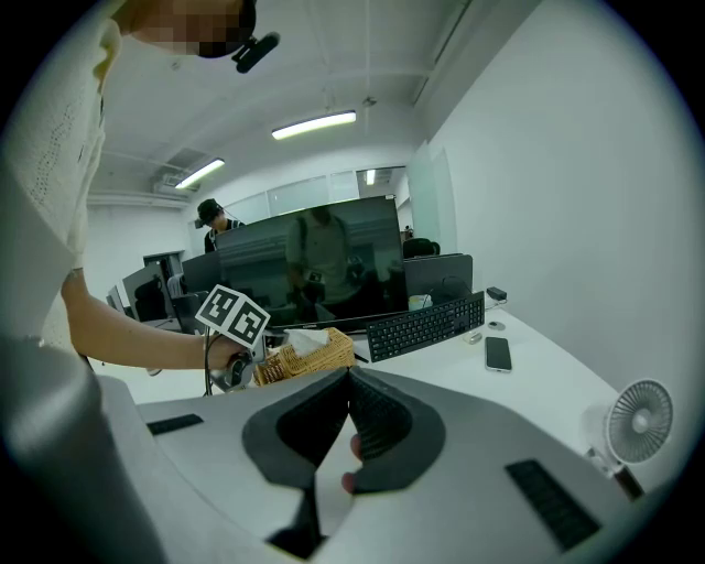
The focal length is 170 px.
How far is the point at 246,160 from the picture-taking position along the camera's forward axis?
93.39 inches

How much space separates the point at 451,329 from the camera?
482 mm

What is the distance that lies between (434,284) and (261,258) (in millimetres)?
581

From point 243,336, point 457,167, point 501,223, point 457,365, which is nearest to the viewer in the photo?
point 243,336

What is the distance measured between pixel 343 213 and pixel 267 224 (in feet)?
0.776

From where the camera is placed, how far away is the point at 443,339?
48.3 cm

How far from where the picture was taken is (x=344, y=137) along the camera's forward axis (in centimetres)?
224.7

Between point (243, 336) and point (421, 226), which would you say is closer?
point (243, 336)

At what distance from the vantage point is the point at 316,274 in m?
0.477

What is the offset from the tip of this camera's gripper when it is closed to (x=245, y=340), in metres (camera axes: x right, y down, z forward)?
(-0.148, 0.028, 0.107)

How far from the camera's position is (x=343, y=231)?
45.8 cm

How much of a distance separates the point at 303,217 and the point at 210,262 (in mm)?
846

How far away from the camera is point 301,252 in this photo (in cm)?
47.0

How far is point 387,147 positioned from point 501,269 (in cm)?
254.2

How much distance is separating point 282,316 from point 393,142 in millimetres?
3174

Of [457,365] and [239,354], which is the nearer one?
[239,354]

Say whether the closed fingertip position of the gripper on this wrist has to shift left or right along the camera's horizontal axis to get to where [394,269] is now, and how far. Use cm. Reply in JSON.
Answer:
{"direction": "right", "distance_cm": 13.2}

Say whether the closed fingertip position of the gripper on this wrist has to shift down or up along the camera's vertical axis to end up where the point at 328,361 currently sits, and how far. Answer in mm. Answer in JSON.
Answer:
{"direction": "down", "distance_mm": 127}

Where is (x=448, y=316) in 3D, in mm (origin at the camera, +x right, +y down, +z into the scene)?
(308, 99, 477)

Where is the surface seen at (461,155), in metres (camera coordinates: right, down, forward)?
(1.203, -1.422, 1.352)

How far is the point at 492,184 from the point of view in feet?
3.436

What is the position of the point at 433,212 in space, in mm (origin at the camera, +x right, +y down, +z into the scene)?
(1179, -1053, 2132)

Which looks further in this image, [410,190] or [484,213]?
[410,190]

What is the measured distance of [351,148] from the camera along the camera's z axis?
7.582ft

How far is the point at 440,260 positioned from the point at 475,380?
1.264 ft

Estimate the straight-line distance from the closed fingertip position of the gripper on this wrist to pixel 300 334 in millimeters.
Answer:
298

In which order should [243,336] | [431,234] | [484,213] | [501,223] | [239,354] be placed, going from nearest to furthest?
[243,336] → [239,354] → [501,223] → [484,213] → [431,234]
